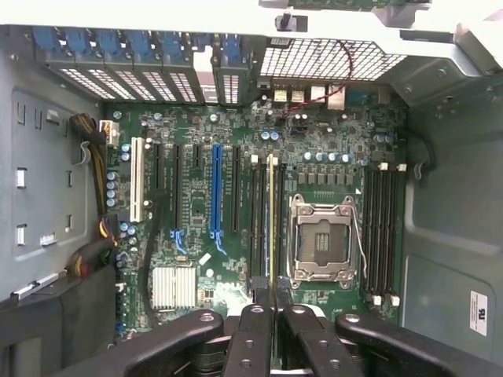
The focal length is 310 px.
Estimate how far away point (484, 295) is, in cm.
23.1
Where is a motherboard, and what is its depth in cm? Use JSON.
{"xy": [225, 195], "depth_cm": 33.0}
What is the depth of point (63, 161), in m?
0.255
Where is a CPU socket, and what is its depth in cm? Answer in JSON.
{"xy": [322, 249], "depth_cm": 33.6}
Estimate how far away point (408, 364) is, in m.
0.084
